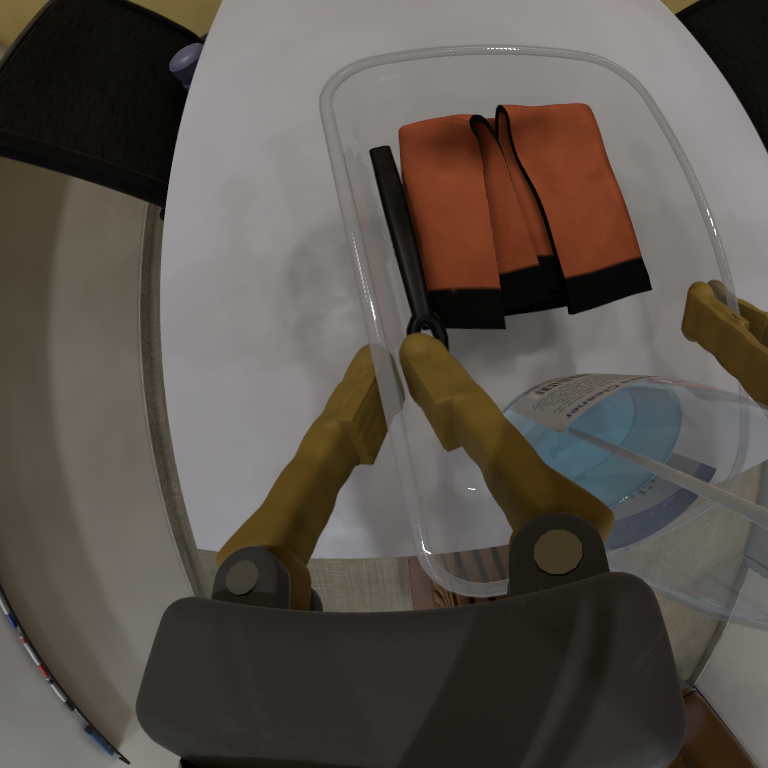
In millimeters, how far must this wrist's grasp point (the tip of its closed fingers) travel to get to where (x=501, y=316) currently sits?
59

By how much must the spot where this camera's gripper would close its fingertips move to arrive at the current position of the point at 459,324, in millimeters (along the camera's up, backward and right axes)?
(22, -23, 29)

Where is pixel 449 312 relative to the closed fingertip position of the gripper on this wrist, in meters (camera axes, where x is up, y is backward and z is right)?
(0.029, -0.024, 0.025)

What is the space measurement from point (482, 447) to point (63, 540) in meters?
1.102

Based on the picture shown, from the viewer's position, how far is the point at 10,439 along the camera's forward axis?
17.58 inches

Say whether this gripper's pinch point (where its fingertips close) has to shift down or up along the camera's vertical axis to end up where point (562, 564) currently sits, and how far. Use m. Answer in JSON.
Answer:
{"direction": "down", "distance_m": 0.037}

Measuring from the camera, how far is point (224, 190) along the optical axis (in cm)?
26.1

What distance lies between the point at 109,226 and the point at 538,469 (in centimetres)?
136.6

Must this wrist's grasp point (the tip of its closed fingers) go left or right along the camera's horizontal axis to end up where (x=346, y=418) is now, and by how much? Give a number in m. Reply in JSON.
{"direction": "left", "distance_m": 0.019}

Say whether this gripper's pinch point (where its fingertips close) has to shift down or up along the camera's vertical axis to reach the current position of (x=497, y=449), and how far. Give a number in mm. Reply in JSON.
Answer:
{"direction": "down", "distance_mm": 22}

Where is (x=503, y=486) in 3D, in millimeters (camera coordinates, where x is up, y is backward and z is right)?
(-23, -70, 27)

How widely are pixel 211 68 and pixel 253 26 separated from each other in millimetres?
99

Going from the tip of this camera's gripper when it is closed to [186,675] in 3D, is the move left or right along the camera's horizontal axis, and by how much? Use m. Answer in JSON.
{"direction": "left", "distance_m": 0.039}

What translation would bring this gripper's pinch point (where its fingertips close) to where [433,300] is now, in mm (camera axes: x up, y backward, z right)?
(36, -29, 18)

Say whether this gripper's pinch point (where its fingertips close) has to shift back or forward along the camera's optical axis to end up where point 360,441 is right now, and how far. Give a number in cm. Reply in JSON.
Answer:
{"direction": "back", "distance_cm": 3.1}

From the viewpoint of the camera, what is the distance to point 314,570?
1.060 meters

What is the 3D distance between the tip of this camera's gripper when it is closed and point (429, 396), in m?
0.038

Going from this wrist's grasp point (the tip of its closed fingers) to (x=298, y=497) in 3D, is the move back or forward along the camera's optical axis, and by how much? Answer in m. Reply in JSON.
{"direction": "back", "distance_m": 0.053}

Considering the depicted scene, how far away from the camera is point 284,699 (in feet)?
0.097

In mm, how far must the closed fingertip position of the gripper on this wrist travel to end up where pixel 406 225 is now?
77
